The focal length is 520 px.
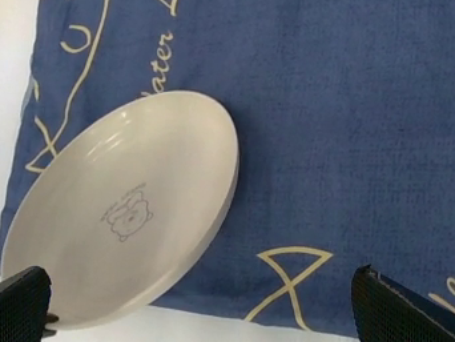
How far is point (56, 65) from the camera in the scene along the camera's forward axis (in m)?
0.483

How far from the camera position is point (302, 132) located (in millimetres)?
356

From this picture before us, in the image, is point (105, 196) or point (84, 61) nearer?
point (105, 196)

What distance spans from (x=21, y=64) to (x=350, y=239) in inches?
14.77

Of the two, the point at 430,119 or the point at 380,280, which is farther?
the point at 430,119

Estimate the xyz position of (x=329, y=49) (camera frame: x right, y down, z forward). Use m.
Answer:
(0.069, -0.081, 0.364)

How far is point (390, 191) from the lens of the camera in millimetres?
319

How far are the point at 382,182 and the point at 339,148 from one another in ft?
0.118

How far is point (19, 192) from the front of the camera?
478mm

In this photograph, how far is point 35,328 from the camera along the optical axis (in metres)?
0.132

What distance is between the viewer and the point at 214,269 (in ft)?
1.184

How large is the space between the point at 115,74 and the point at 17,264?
183 mm

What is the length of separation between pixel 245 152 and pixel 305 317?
12.2 centimetres

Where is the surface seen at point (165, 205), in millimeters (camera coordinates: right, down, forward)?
(-42, 24, 353)

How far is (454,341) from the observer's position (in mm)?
90

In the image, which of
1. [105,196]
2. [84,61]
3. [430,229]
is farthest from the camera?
[84,61]

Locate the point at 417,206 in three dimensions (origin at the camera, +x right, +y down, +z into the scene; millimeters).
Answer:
(112, 22, 311)

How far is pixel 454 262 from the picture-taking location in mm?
298

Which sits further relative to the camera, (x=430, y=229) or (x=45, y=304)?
(x=430, y=229)

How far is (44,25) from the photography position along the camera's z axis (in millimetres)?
510

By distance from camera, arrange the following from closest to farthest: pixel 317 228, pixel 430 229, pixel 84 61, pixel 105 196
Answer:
1. pixel 430 229
2. pixel 317 228
3. pixel 105 196
4. pixel 84 61

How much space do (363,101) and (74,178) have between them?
216mm

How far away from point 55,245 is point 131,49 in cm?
18.2
